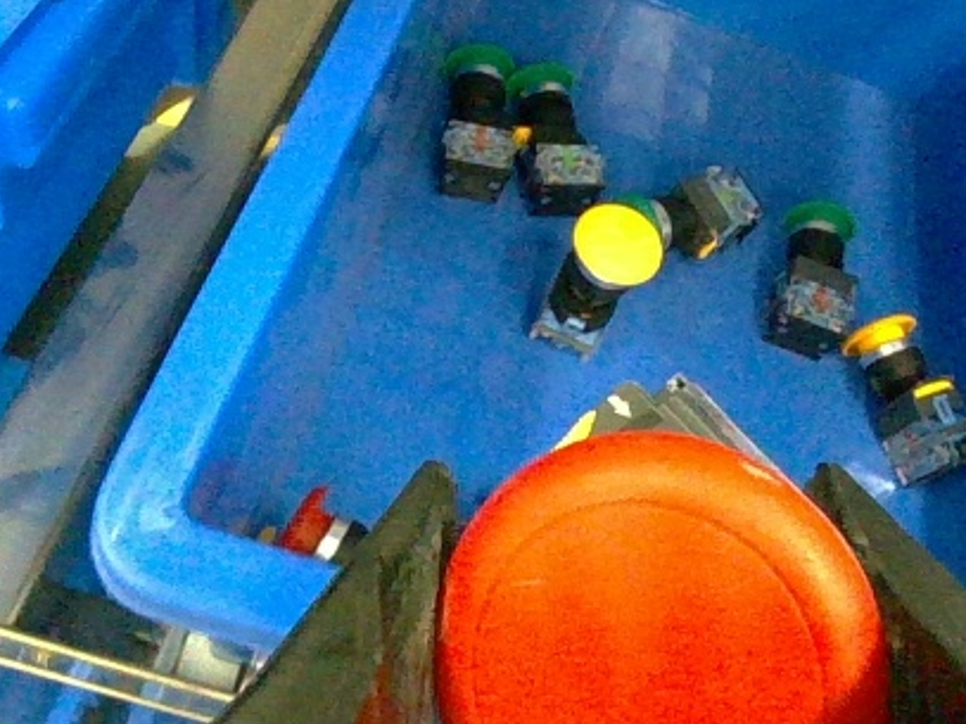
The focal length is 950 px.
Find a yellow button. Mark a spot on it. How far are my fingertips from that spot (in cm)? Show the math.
Where the fingertips would meet: pixel (616, 493), depth ≈ 10.2 cm
Yellow button: pixel (618, 248), depth ≈ 40.5 cm
Ahead = object depth − fingertip depth = 40.5 − 10.2 = 30.3 cm
Right of the fingertips ≈ 2.7 cm
Down from the fingertips ≈ -4.1 cm
Total distance = √(ahead² + right² + down²) = √(30.3² + 2.7² + (-4.1)²) = 30.7 cm
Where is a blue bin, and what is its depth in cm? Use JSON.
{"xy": [174, 506], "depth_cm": 18.7}
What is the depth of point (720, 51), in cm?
59.4
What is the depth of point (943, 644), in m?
0.069
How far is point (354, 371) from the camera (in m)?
0.399
